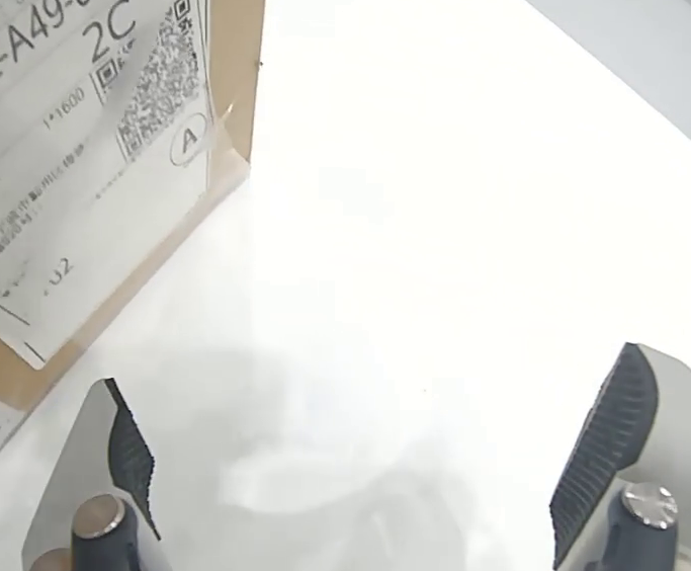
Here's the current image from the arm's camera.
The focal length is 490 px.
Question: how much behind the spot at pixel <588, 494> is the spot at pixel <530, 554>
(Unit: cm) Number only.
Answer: 8.0

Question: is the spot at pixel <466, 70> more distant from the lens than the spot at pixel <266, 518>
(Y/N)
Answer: Y.

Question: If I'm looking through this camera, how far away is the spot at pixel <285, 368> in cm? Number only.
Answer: 16.9

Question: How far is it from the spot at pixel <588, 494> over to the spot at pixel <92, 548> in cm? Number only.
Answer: 8.3

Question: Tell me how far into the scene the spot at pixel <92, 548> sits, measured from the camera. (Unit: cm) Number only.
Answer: 7.4

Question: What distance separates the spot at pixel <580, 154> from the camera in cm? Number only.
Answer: 24.4

